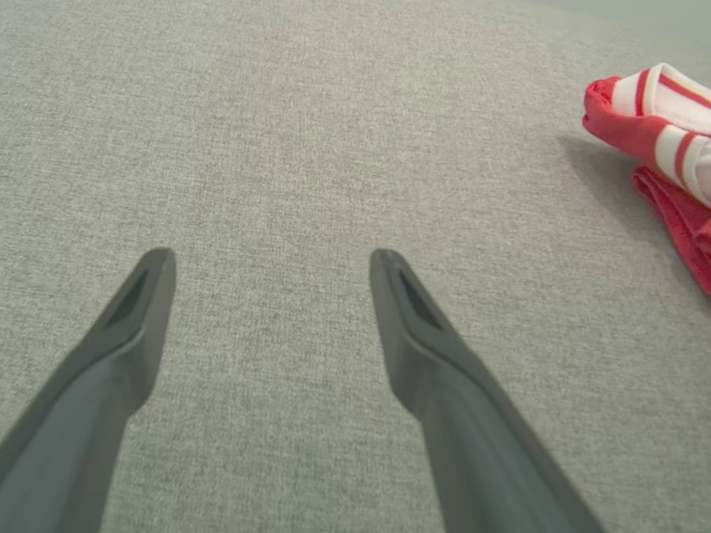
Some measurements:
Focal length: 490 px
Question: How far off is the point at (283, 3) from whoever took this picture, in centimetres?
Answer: 30.0

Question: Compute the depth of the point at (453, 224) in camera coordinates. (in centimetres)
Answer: 20.8

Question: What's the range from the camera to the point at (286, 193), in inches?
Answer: 7.7

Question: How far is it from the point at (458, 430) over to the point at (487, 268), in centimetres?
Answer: 12.8

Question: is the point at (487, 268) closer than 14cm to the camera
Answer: no

